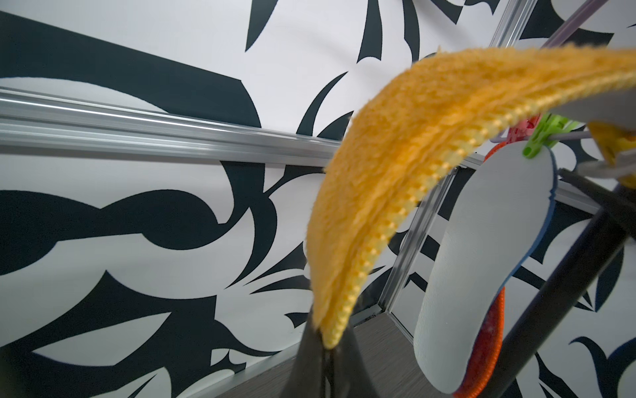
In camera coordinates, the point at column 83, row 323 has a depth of 10 inches.
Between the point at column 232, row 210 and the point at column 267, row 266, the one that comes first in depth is the point at column 232, row 210.
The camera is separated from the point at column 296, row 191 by 13 inches.
